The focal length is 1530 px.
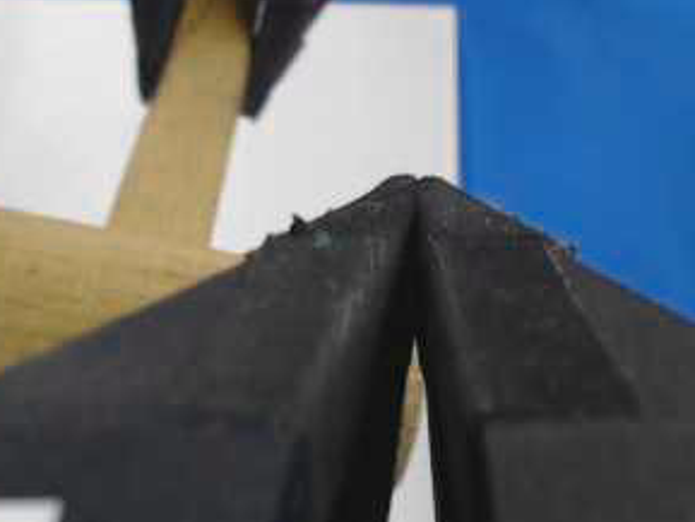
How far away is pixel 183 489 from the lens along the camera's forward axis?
0.08 meters

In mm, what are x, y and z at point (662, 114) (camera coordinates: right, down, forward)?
(128, -60, 617)

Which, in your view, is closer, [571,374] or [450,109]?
[571,374]

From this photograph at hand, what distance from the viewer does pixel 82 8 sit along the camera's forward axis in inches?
26.46

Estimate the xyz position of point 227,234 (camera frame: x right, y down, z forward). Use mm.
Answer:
(-43, -9, 549)

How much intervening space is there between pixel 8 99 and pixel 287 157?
119 mm

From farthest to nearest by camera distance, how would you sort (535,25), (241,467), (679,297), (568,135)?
(535,25) > (568,135) > (679,297) > (241,467)

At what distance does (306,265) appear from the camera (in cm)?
12.4

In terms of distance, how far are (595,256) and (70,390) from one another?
0.46 m

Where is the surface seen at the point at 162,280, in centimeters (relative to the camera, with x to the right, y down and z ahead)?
(-3.1, 0.3, 25.9)

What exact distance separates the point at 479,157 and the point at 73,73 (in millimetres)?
173

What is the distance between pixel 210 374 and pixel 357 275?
0.03 metres

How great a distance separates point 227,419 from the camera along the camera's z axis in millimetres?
85

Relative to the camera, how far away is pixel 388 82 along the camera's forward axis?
62.7cm

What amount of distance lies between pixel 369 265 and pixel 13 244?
142 millimetres

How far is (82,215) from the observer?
556 mm

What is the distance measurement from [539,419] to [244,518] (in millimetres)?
20

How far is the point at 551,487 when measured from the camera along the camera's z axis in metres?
0.08

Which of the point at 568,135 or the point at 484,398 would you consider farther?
the point at 568,135

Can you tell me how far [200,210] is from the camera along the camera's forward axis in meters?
0.30

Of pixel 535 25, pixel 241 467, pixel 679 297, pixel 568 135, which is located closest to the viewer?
pixel 241 467

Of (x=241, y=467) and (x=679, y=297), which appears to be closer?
(x=241, y=467)

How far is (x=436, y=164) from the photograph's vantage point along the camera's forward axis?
22.91 inches
